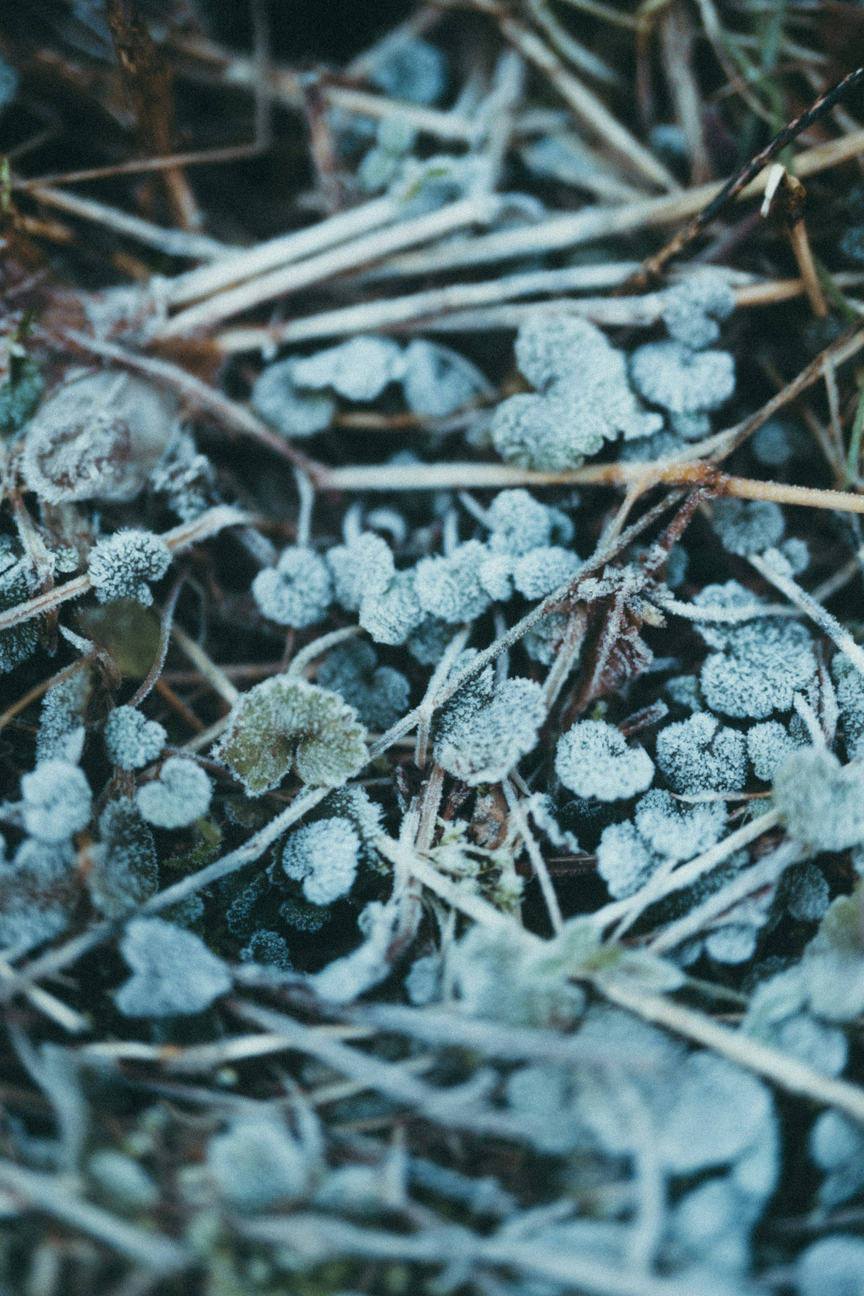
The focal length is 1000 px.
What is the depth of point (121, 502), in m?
0.143
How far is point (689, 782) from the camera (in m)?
0.124
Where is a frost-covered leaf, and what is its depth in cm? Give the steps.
Position in the image: (292, 736)
Endpoints: (224, 735), (363, 737)
Span in the image = sqrt((363 - 224)^2 + (737 - 735)^2) = 139 px
True span ≈ 1.7 cm
Depth = focal length * true span / span in the image = 1000 * 1.7 / 139 = 12.2 cm
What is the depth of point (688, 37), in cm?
16.4
